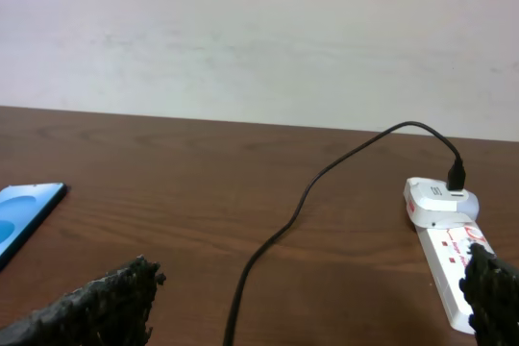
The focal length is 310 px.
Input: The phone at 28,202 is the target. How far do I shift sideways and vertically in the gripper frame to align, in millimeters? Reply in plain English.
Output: Aligning the claw with the phone at 28,202 in the tool frame takes 332 millimeters to the left and 118 millimeters down.
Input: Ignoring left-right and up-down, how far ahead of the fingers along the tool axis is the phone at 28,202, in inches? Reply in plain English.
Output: Along where the gripper points, the separation between its tips and the phone at 28,202 is 9.8 inches.
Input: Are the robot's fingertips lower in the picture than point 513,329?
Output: No.
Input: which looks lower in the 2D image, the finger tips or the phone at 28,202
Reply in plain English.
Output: In the 2D image, the finger tips appear lower than the phone at 28,202.
